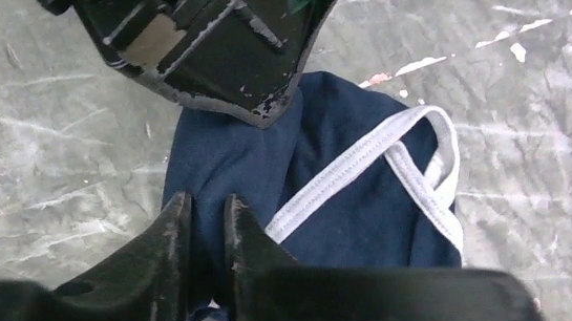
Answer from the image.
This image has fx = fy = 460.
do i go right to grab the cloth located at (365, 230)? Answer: Yep.
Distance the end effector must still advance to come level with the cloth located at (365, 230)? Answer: Close to 0.7 centimeters.
